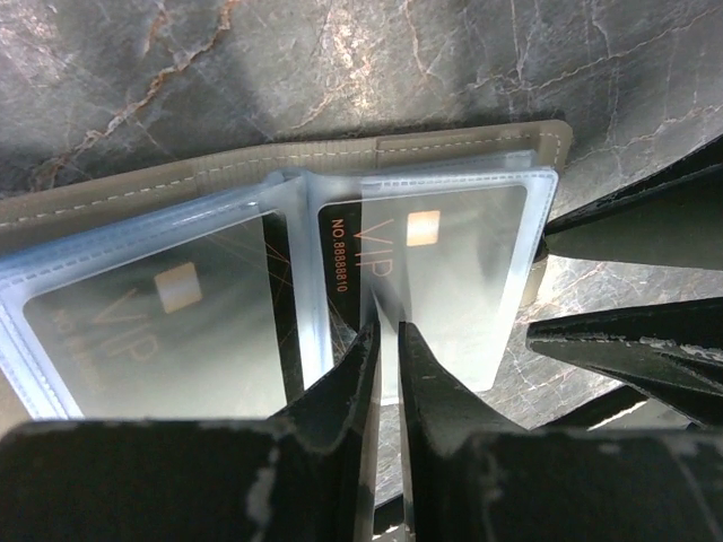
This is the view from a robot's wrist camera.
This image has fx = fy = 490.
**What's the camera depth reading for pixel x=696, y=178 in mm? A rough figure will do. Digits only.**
109

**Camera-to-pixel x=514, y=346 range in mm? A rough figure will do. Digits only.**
201

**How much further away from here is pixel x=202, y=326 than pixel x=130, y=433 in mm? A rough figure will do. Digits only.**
92

